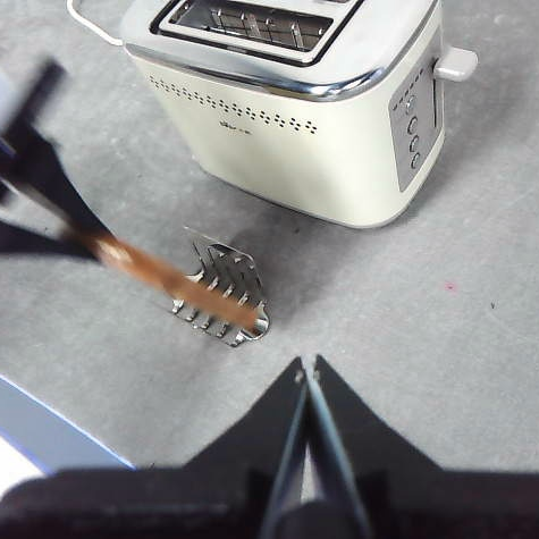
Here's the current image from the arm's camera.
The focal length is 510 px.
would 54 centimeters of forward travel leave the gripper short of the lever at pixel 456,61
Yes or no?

No.

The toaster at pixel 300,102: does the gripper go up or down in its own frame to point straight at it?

up

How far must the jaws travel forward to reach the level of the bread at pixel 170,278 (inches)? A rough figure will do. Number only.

9

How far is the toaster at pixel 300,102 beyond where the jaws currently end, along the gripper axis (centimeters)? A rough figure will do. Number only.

26

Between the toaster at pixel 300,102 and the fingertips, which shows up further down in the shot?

The fingertips.

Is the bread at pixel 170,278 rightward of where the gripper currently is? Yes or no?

No.

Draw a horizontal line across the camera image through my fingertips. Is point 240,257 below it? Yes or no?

No.

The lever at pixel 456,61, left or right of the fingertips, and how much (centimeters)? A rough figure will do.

right by 11

